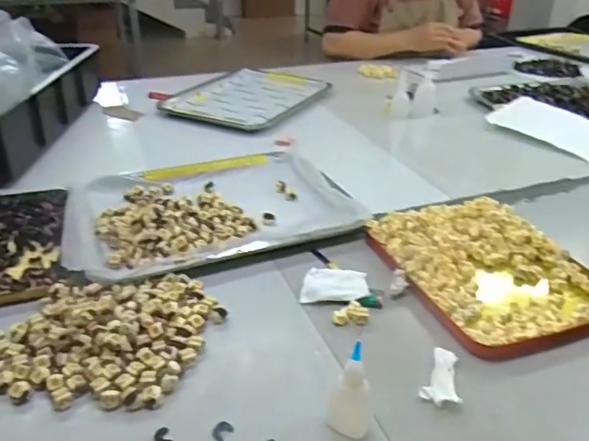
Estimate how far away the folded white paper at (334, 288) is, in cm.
59.3
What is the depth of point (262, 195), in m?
0.709
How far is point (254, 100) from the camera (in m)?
1.168
